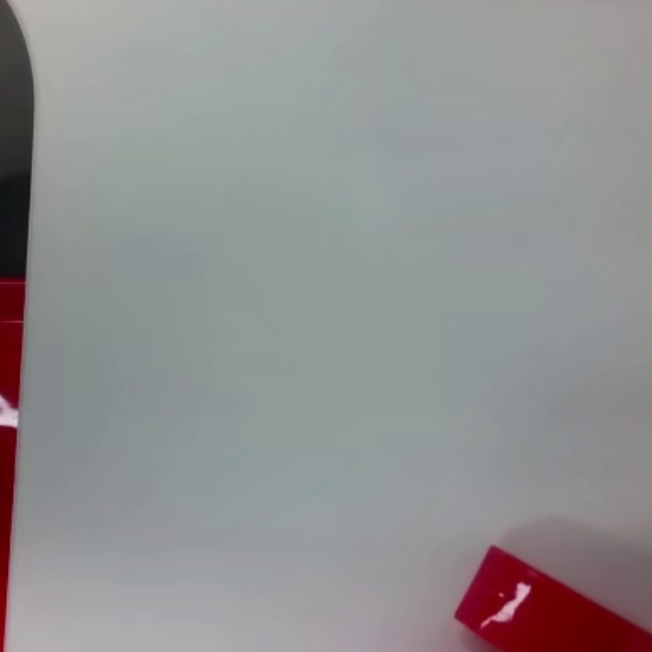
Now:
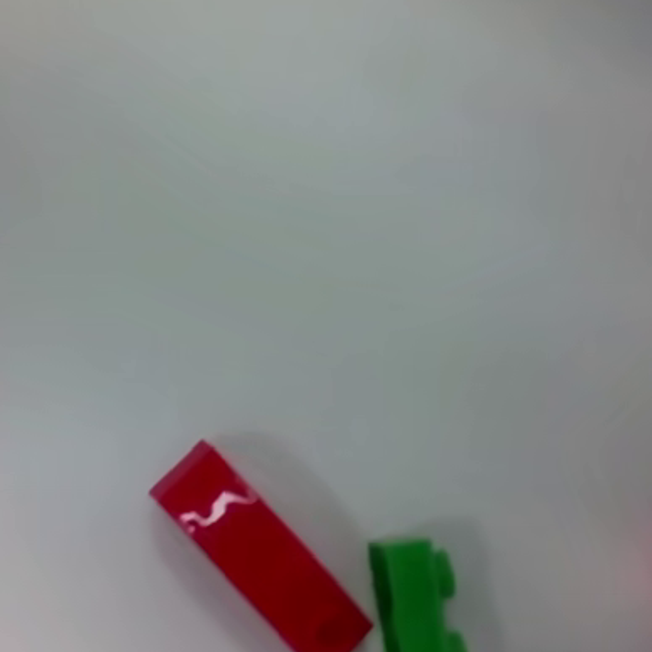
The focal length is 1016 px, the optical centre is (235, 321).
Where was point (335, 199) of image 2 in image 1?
[541, 241]
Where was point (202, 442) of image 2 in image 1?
[493, 550]
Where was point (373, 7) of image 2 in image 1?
[512, 29]
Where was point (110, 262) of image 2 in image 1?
[329, 384]
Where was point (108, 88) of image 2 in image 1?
[270, 211]
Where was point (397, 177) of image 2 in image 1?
[601, 194]
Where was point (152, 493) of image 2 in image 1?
[455, 616]
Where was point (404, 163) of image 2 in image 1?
[603, 178]
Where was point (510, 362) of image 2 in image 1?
out of view
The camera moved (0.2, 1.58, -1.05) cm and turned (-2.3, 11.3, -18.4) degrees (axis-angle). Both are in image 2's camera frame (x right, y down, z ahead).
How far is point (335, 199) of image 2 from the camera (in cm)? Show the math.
Same point in image 1: (541, 241)
Lens distortion: small
Corrected for the turn = (541, 241) rotated by (2.3, -11.3, 18.4) degrees = (351, 270)
Parallax in y = 270 - 199 = 71 px
Pixels from centre = 270 - 321 = -51 px
Depth = (focal length * move down - pixels from centre * move ahead) / parallax = (1016 * 1.58 - (-51) * (-1.05)) / 71 = (1605.28 - 53.55) / 71 = 1551.73 / 71 = 21.9 cm
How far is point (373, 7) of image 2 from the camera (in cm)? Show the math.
Same point in image 1: (512, 29)
Lens distortion: small
Corrected for the turn = (512, 29) rotated by (2.3, -11.3, 18.4) degrees = (391, 66)
Parallax in y = 66 - 7 = 59 px
Pixels from centre = 66 - 321 = -255 px
Depth = (focal length * move down - pixels from centre * move ahead) / parallax = (1016 * 1.58 - (-255) * (-1.05)) / 59 = (1605.28 - 267.75) / 59 = 1337.53 / 59 = 22.7 cm
